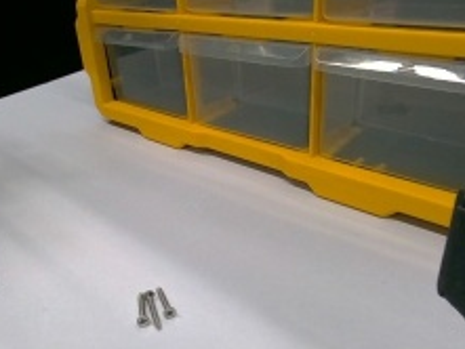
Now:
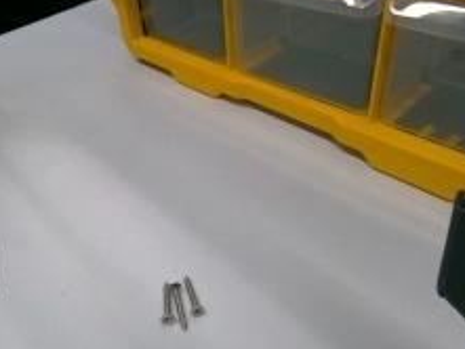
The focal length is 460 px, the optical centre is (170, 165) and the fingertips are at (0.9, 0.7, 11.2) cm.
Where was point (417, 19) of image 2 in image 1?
[338, 66]
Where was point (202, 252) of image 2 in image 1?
[172, 268]
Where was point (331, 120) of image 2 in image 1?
[279, 158]
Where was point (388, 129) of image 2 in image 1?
[327, 161]
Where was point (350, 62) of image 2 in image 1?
[292, 113]
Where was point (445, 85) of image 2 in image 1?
[371, 127]
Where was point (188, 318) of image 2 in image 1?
[161, 320]
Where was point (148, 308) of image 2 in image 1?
[124, 314]
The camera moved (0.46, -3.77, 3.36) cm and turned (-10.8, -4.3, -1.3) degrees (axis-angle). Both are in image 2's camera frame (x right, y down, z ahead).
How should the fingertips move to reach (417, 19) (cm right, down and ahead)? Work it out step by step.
Match in image 1: (338, 66)
Lens distortion: small
Corrected for the turn = (338, 66) rotated by (10.8, 4.3, 1.3) degrees = (394, -30)
Disparity in y = -30 - 19 = -49 px
Pixels from centre = -30 - 165 = -195 px
Depth = (focal length * move down - pixels from centre * move ahead) / disparity = (460 * (-3.77) - (-195) * 3.36) / (-49) = (-1734.2 - (-655.2)) / (-49) = -1079 / (-49) = 22.0 cm
Right of the camera ≈ 12.0 cm
Down from the camera ≈ -7.1 cm
Offset = (right, down, depth) - fingertips = (12.0, -7.1, 22.0) - (0.9, 0.7, 11.2) = (11.1, -7.8, 10.8) cm
Between the fingers? no
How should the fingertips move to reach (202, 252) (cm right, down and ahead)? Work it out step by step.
Match in image 1: (172, 268)
Lens distortion: small
Corrected for the turn = (172, 268) rotated by (10.8, 4.3, 1.3) degrees = (205, 180)
Disparity in y = 180 - 252 = -72 px
Pixels from centre = 180 - 165 = 15 px
Depth = (focal length * move down - pixels from centre * move ahead) / disparity = (460 * (-3.77) - 15 * 3.36) / (-72) = (-1734.2 - 50.4) / (-72) = -1784.6 / (-72) = 24.8 cm
Right of the camera = (x - centre x) * depth / focal length = (202 - 170) * 24.8 / 460 = 1.7 cm
Down from the camera = (y - centre y) * depth / focal length = (252 - 165) * 24.8 / 460 = 4.7 cm
Offset = (right, down, depth) - fingertips = (1.7, 4.7, 24.8) - (0.9, 0.7, 11.2) = (0.8, 4.0, 13.6) cm
Between the fingers? no
